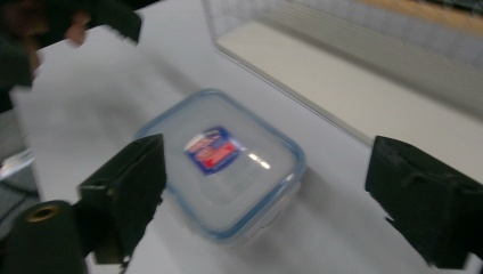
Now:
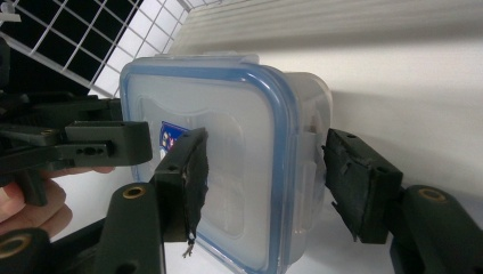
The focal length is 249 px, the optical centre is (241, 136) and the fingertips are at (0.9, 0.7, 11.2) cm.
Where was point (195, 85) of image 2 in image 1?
[341, 42]
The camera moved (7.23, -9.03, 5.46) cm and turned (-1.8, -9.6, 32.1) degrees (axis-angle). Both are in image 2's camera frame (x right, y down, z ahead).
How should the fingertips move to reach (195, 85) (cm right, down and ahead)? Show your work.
Same point in image 1: (341, 42)
Lens distortion: small
Corrected for the turn = (341, 42) rotated by (1.8, 9.6, -32.1) degrees = (317, -27)
Disparity in x = 317 - 195 = 122 px
Pixels from centre = 317 - 241 = 76 px
Depth = (focal length * move right - pixels from centre * move ahead) / disparity = (249 * 7.23 - 76 * 5.46) / 122 = (1800.27 - 414.96) / 122 = 1385.31 / 122 = 11.4 cm
Right of the camera = (x - centre x) * depth / focal length = (195 - 241) * 11.4 / 249 = -2.1 cm
Down from the camera = (y - centre y) * depth / focal length = (85 - 136) * 11.4 / 249 = -2.3 cm
From the fingertips = (right, down, depth) - fingertips = (-2.1, -2.3, 11.4) - (0.9, 0.7, 11.2) = (-3.0, -3.0, 0.2) cm
Would closing now pinch that exact spot? no
